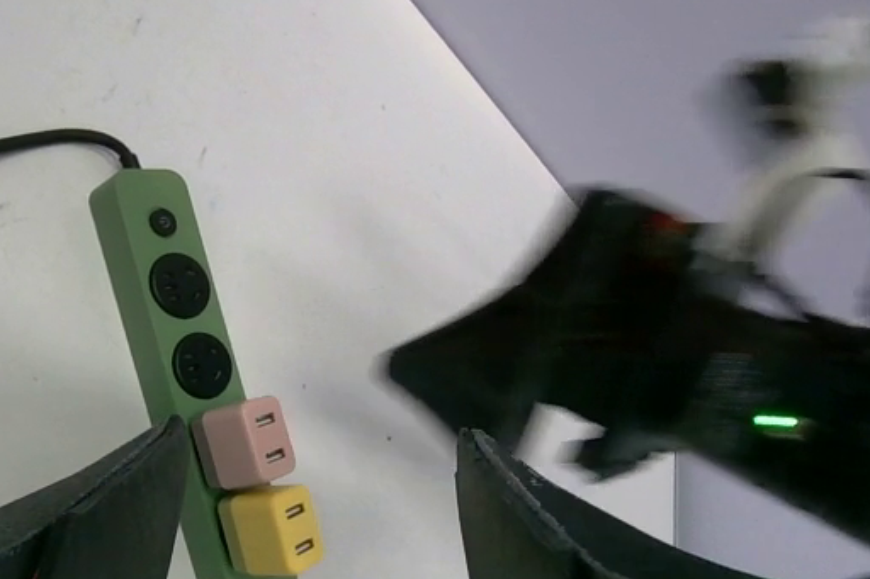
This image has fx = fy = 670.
Query: Which image half, left or right, should the arm drop a lid in so it is on the other side from the green power strip?
Result: Right.
Query: Suppose the picture is rotated 270 degrees clockwise. Is the yellow plug then in the bottom or top half?
Result: Bottom.
